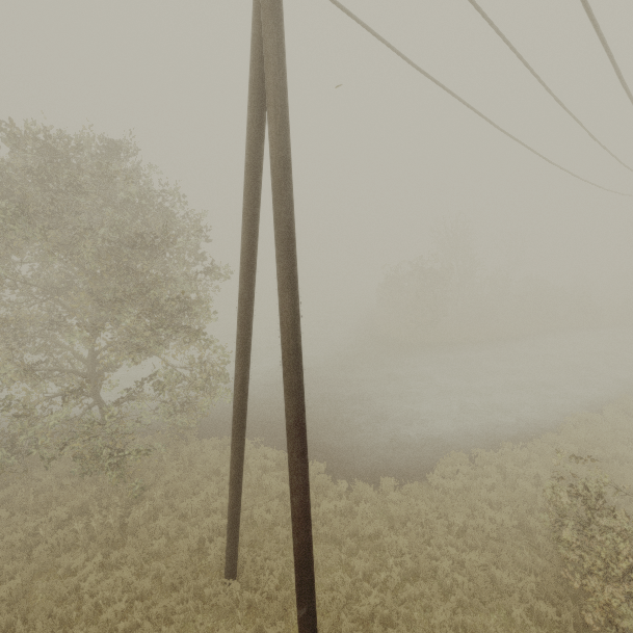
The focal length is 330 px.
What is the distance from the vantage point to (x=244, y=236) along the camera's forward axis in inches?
172

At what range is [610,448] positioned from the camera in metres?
13.1

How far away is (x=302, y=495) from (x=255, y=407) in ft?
43.5

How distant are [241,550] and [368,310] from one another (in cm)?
3363

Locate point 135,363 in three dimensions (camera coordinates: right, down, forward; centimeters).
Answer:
(-545, 143, 995)

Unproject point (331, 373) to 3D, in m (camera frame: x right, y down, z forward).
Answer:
(0.92, 3.69, 21.19)

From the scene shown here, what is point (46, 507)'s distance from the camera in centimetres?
965

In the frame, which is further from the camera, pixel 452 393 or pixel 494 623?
pixel 452 393

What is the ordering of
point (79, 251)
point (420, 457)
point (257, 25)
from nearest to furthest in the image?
point (257, 25) → point (79, 251) → point (420, 457)

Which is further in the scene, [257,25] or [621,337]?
[621,337]

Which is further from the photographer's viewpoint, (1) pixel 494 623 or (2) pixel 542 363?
(2) pixel 542 363

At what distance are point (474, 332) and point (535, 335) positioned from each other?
6.17m

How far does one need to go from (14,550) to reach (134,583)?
3.80 m

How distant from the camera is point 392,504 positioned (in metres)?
9.71

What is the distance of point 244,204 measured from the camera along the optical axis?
422cm

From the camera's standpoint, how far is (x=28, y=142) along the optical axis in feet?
28.0

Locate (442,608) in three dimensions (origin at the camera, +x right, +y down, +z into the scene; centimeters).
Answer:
(269, 627, 705)

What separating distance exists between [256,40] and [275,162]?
131cm

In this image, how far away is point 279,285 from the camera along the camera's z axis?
371 cm

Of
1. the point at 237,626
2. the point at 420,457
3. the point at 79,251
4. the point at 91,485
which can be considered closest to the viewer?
the point at 237,626

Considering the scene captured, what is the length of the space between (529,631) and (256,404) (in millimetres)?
12837

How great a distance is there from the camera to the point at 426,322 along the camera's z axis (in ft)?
89.9
